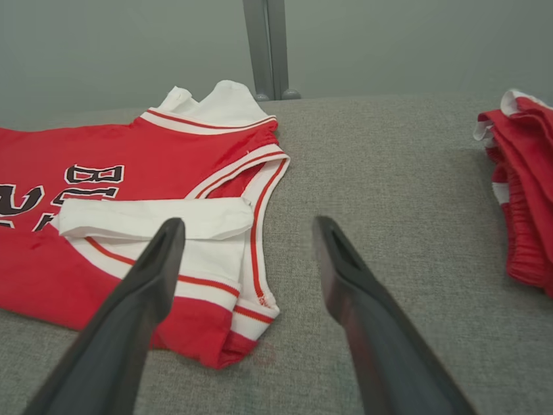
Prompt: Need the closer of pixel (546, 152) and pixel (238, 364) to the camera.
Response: Pixel (238, 364)

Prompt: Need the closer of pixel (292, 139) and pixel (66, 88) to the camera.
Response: Pixel (292, 139)

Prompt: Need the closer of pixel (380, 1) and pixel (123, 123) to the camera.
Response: Pixel (123, 123)

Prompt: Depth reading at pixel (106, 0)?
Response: 53.9 centimetres

